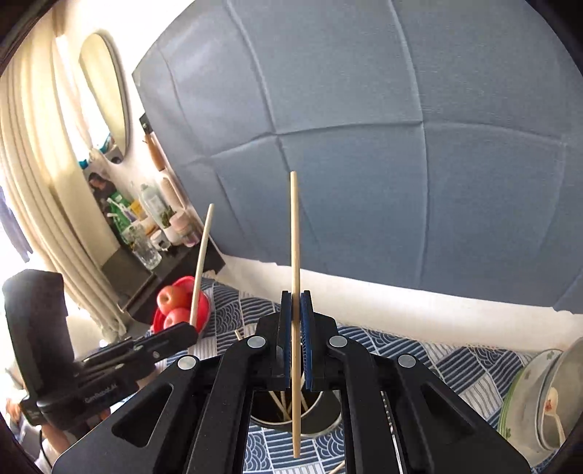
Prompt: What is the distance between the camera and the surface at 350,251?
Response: 404 mm.

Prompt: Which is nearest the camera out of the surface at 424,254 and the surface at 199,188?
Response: It's the surface at 424,254.

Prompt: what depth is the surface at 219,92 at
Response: Approximately 302 mm.

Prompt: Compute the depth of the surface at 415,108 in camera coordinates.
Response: Somewhere near 191 mm.

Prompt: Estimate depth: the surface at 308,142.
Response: That's 295 mm.

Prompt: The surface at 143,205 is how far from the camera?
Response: Around 692 mm.

